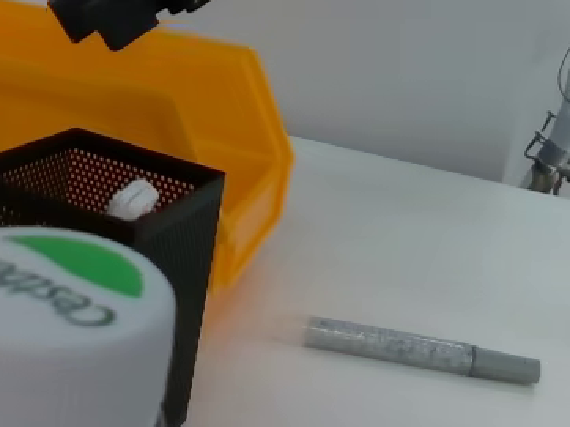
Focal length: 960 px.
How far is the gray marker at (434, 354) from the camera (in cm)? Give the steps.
Real size ≈ 11.2 cm
Opposite edges: (306, 331), (538, 373)
Size in pixels = √((538 − 306)² + (373 − 331)²) = 236 px
Distance = focal length × real size ÷ size in pixels = 960 × 11.2 ÷ 236 = 45.6 cm
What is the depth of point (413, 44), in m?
0.803
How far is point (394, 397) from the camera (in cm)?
43.6
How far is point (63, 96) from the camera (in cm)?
44.2
